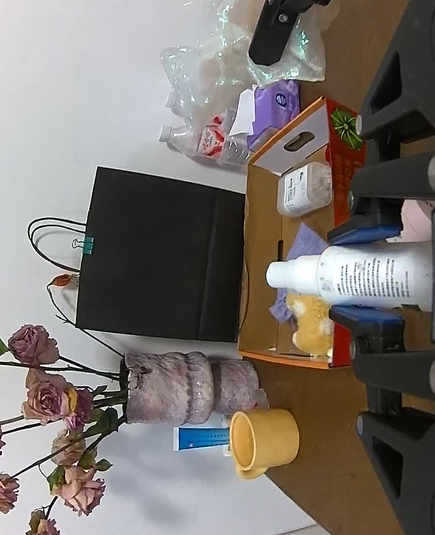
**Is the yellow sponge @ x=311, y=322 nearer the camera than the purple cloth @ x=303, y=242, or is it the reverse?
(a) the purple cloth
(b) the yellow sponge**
b

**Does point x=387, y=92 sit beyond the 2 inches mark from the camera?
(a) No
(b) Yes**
b

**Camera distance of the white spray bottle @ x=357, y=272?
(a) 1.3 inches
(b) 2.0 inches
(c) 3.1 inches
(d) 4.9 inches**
d

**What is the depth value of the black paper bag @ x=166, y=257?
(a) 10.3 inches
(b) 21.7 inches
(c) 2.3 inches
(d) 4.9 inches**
b

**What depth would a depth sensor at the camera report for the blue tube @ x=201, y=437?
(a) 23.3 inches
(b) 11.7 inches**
a

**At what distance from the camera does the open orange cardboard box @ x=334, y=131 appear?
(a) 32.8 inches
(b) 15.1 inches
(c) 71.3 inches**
b

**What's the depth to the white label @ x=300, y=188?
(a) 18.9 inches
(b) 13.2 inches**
a

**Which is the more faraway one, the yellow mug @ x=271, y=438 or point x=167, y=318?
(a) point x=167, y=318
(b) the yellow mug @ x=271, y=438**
a

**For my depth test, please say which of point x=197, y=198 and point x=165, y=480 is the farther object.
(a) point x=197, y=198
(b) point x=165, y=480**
b

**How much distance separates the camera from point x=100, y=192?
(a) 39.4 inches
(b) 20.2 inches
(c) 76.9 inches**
b

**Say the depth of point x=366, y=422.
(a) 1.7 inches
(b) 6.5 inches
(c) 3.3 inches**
c

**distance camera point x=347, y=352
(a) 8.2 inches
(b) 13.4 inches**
b

